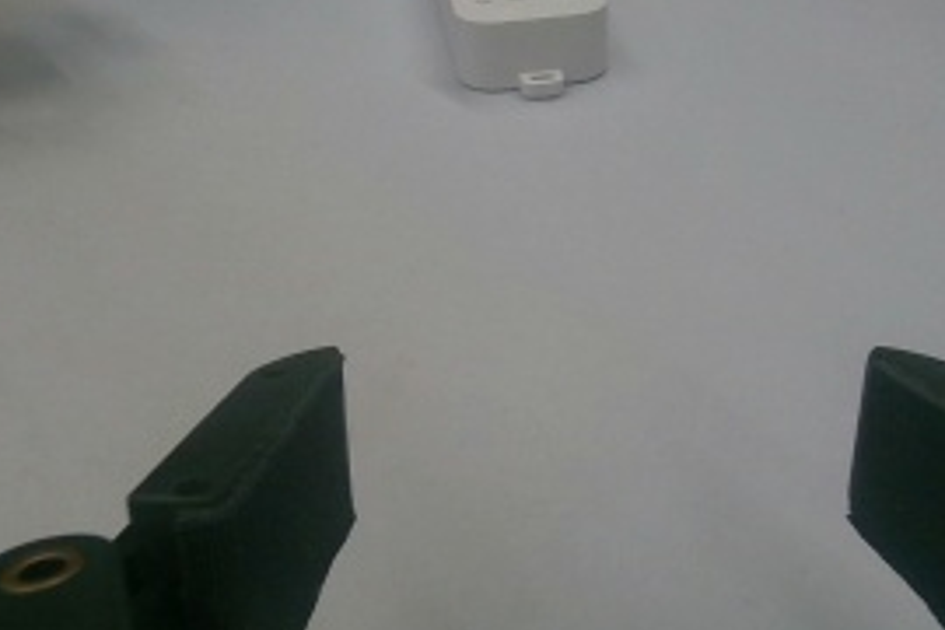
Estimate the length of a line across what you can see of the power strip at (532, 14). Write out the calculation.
True size ~ 7.1 cm
Opposite edges: (442, 14), (607, 14)
Size in pixels = 607 - 442 = 165 px
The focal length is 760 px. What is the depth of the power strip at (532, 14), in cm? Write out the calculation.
Depth = focal length * true size / size in pixels = 760 * 7.1 / 165 = 32.7 cm
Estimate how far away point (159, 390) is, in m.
0.210
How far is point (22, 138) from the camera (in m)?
0.309
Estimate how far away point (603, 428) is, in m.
0.199
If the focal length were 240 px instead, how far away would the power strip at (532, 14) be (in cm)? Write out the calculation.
Depth = focal length * true size / size in pixels = 240 * 7.1 / 165 = 10.3 cm
